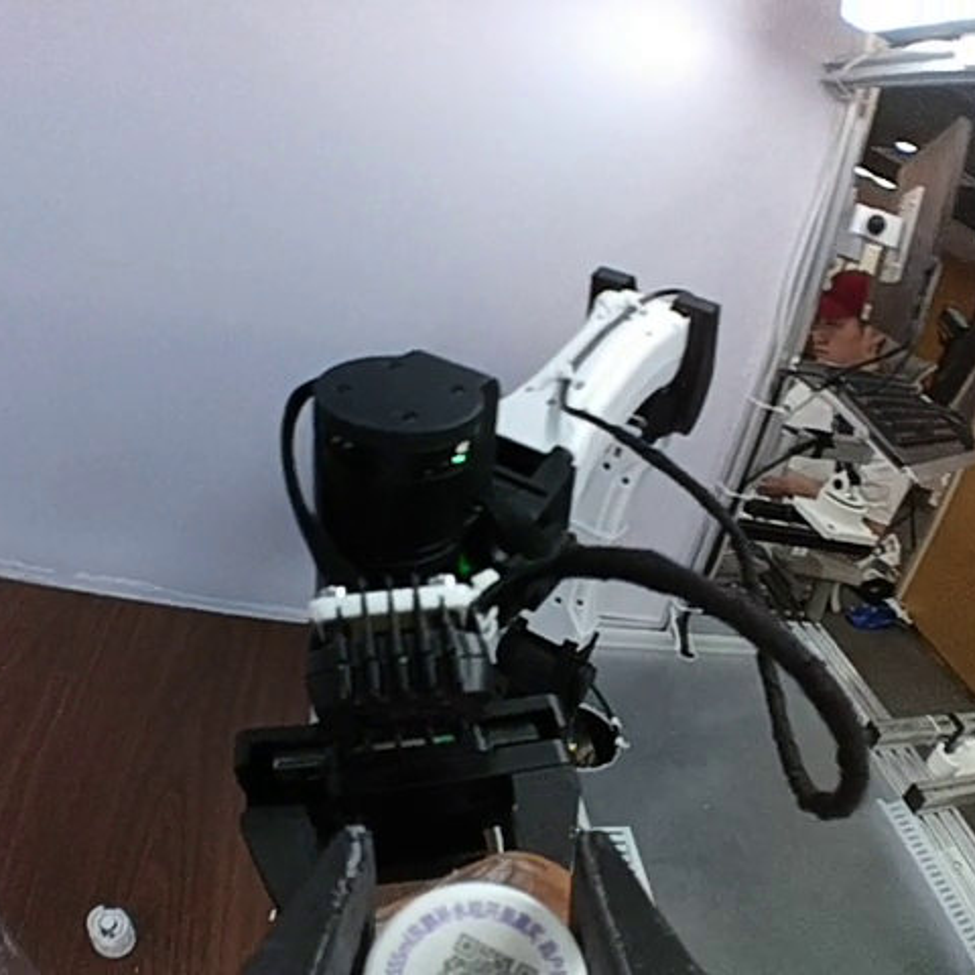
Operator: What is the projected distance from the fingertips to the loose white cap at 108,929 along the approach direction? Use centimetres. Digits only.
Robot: 14.9
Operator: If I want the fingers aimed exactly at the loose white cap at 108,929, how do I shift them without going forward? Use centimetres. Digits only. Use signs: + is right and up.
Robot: [-24.8, -32.8]
